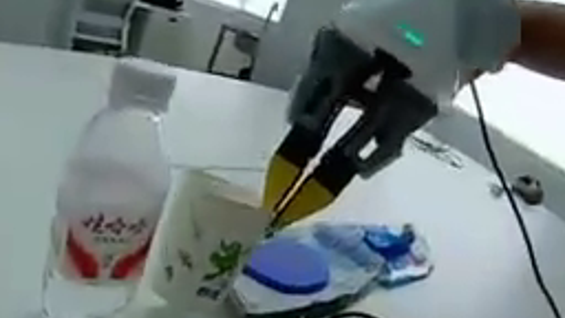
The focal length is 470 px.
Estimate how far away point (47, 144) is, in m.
0.521
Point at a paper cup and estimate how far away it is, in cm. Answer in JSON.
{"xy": [212, 224], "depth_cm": 28.0}
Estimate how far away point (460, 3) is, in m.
0.186
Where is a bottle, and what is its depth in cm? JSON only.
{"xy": [115, 184], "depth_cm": 22.2}
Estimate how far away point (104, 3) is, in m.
3.077
